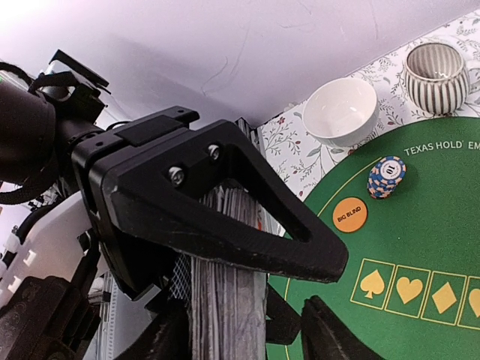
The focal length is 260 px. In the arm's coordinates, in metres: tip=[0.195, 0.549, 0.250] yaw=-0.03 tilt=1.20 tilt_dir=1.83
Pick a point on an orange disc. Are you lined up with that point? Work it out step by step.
Orange disc: at (350, 213)
Where the gripper would land, going straight down: (274, 314)
Error right in the picture: about 0.009 m
Error up in the picture: about 0.141 m
Picture right, in the arm's axes = (cos(yaw), sin(yaw)) = (cos(-0.03), sin(-0.03)) = (1.000, -0.030)
Picture up, in the arm's axes = (-sin(yaw), cos(yaw)) = (0.030, 1.000)
Move = error right * picture right + error up * picture up = 0.009 * (1.000, -0.030) + 0.141 * (0.030, 1.000) = (0.013, 0.141) m
Target = tip + move = (0.195, 0.549) + (0.013, 0.141) = (0.208, 0.690) m
Distance to move = sqrt(0.013^2 + 0.141^2) = 0.142 m
Lined up (within 0.02 m)? 0.142 >= 0.02, so no
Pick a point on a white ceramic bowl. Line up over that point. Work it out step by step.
White ceramic bowl: at (340, 112)
Where the gripper would land, going straight down: (274, 314)
Error right in the picture: about 0.049 m
Error up in the picture: about 0.295 m
Picture right, in the arm's axes = (cos(yaw), sin(yaw)) = (cos(-0.03), sin(-0.03)) = (1.000, -0.030)
Picture up, in the arm's axes = (-sin(yaw), cos(yaw)) = (0.030, 1.000)
Move = error right * picture right + error up * picture up = 0.049 * (1.000, -0.030) + 0.295 * (0.030, 1.000) = (0.058, 0.294) m
Target = tip + move = (0.195, 0.549) + (0.058, 0.294) = (0.253, 0.843) m
Distance to move = sqrt(0.058^2 + 0.294^2) = 0.300 m
Lined up already (within 0.02 m)? 0.300 >= 0.02, so no
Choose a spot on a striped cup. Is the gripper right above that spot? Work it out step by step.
Striped cup: at (439, 86)
Where the gripper would land, going straight down: (274, 314)
Error right in the picture: about 0.191 m
Error up in the picture: about 0.219 m
Picture right, in the arm's axes = (cos(yaw), sin(yaw)) = (cos(-0.03), sin(-0.03)) = (1.000, -0.030)
Picture up, in the arm's axes = (-sin(yaw), cos(yaw)) = (0.030, 1.000)
Move = error right * picture right + error up * picture up = 0.191 * (1.000, -0.030) + 0.219 * (0.030, 1.000) = (0.198, 0.213) m
Target = tip + move = (0.195, 0.549) + (0.198, 0.213) = (0.393, 0.762) m
Distance to move = sqrt(0.198^2 + 0.213^2) = 0.291 m
Lined up (within 0.02 m)? 0.291 >= 0.02, so no
